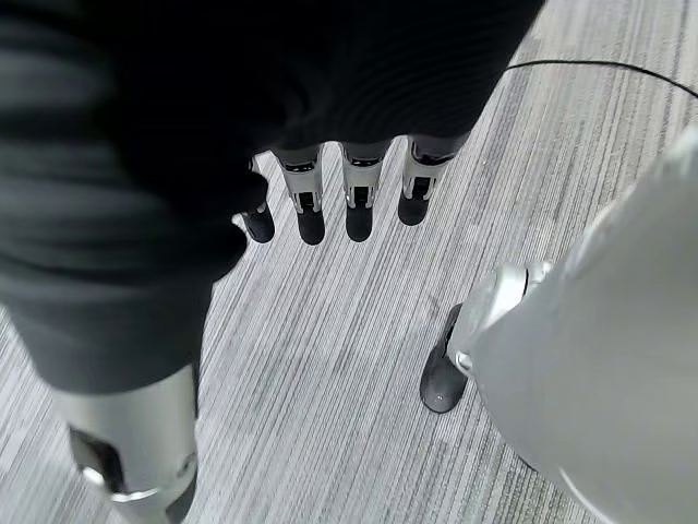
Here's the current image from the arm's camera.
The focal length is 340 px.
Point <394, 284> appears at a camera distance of 0.572 metres.
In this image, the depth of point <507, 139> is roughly 0.624 metres.
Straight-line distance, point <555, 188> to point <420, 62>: 0.653 metres.
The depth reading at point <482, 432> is 0.501 metres.
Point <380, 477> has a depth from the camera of 0.501 metres.
